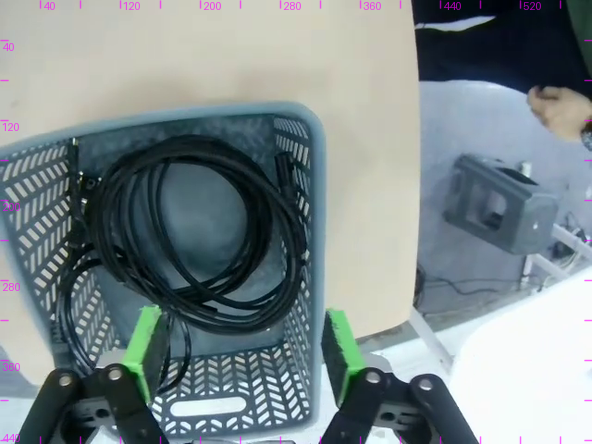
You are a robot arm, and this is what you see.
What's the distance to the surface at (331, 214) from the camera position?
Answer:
35.1 centimeters
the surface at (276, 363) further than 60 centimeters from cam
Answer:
No
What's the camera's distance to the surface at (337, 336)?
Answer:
12.8 centimeters
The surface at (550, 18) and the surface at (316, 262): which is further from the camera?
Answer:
The surface at (550, 18)
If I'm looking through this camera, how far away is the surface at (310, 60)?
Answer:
28.2 centimeters
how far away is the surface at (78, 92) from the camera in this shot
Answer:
24.7 centimeters
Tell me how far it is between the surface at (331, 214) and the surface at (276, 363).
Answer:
18.6 centimeters
